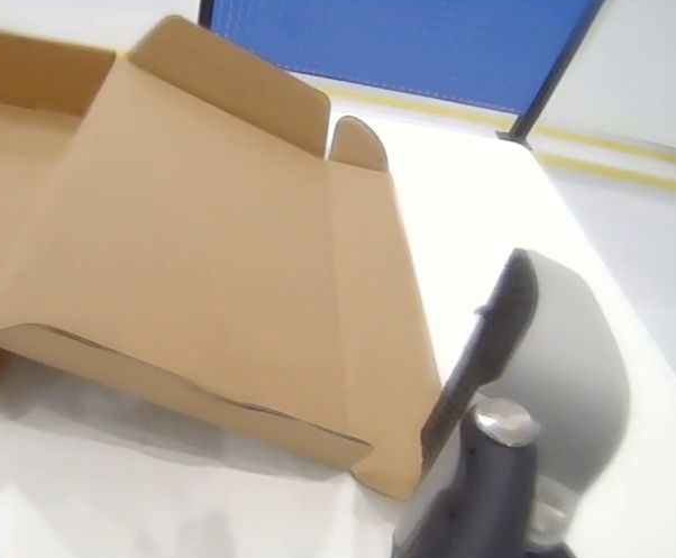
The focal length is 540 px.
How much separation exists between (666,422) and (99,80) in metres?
0.51

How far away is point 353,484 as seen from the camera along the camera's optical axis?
0.30 metres

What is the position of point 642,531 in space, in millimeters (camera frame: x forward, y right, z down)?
(348, 174, 146)

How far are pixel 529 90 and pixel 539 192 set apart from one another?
2.35 m

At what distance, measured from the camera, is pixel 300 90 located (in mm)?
484

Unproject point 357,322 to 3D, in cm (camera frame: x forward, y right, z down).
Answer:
(37.9, 1.0, 3.1)

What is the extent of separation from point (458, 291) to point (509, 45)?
240.2 cm

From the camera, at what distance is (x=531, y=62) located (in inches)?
102.71

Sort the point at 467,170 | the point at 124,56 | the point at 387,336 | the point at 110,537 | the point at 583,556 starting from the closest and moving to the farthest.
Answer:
the point at 110,537
the point at 583,556
the point at 387,336
the point at 124,56
the point at 467,170

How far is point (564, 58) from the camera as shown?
2614 millimetres

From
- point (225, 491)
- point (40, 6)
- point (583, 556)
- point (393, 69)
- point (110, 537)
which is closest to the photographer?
point (110, 537)

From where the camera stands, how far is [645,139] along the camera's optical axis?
3047 mm

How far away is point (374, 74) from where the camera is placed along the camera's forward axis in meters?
2.52

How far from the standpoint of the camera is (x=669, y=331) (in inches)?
82.46

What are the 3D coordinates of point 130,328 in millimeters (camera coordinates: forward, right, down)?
(266, -108, 27)

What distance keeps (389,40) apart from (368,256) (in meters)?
2.21

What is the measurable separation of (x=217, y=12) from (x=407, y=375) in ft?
7.30

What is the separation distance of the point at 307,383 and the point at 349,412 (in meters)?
0.03

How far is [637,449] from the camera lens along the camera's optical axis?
0.39 metres

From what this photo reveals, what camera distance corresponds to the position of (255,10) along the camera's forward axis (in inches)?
86.71

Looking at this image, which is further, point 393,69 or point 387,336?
point 393,69

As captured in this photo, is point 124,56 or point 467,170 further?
point 467,170

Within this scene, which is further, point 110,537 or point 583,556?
point 583,556
